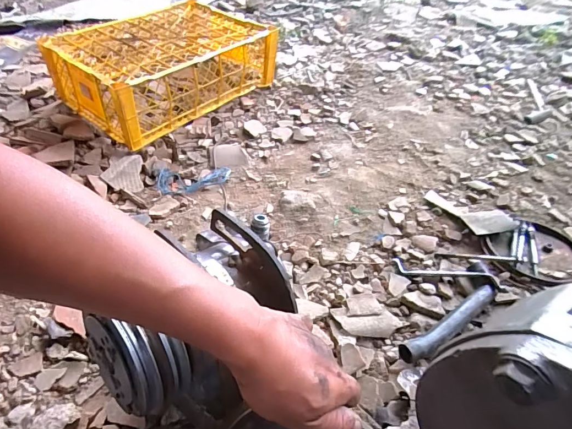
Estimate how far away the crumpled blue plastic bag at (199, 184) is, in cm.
71.1
